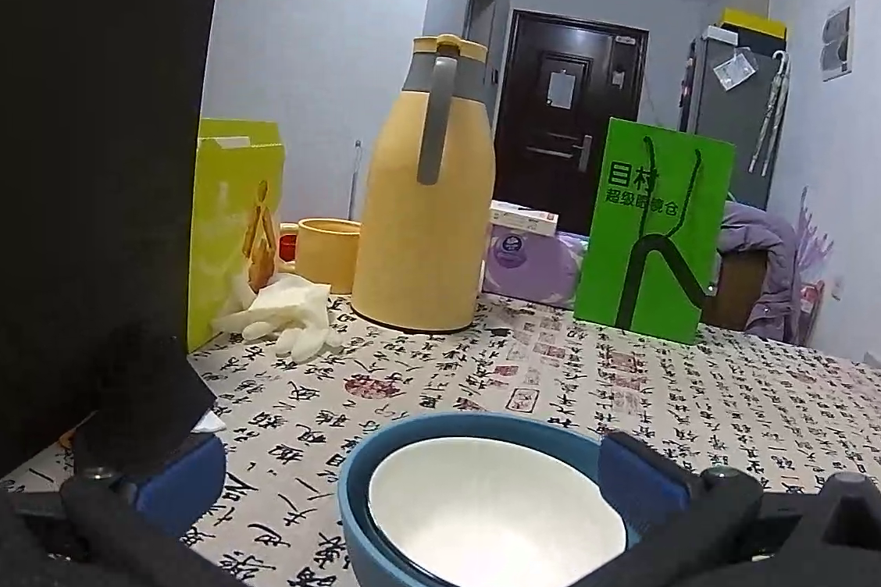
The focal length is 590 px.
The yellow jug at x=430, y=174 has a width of 13.3 cm.
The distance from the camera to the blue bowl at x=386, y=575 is 17.9 cm.
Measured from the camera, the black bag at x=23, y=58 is 23.7 cm away.
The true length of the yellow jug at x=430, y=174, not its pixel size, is 31.1 cm.
